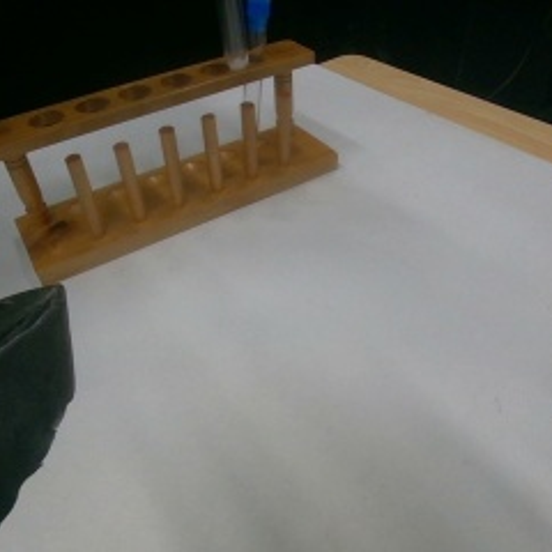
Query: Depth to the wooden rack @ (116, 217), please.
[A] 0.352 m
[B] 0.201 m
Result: A
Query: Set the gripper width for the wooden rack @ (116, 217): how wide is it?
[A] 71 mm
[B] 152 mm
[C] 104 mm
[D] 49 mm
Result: C
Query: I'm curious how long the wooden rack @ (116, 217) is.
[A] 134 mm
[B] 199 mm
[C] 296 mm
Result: B
